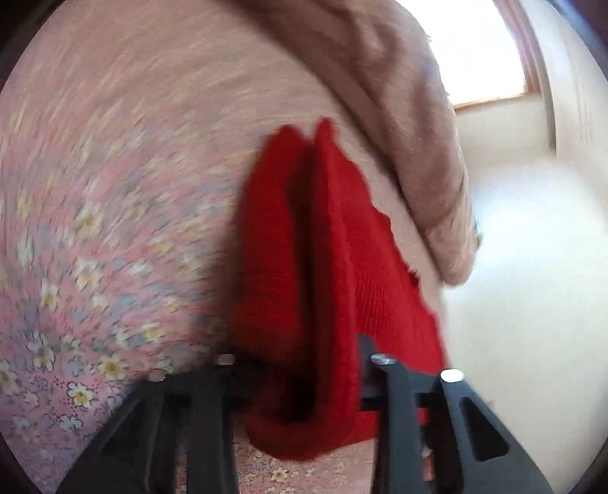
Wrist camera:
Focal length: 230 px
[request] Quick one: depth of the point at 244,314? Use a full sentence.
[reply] The distance between the lens and the point at 244,314 is 0.3 feet.
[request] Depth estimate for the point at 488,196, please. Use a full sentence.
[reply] The image puts the point at 488,196 at a depth of 6.1 feet.
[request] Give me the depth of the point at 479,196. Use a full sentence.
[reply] From where the picture was taken, the point at 479,196 is about 6.3 feet away.
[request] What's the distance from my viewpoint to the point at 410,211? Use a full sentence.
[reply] Measured from the camera, the point at 410,211 is 1.6 feet away.
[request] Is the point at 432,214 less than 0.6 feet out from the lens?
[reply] No.
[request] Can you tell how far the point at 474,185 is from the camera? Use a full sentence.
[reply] The distance from the camera to the point at 474,185 is 6.6 feet.
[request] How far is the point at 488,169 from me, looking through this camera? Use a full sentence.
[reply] The camera is separated from the point at 488,169 by 6.4 feet.
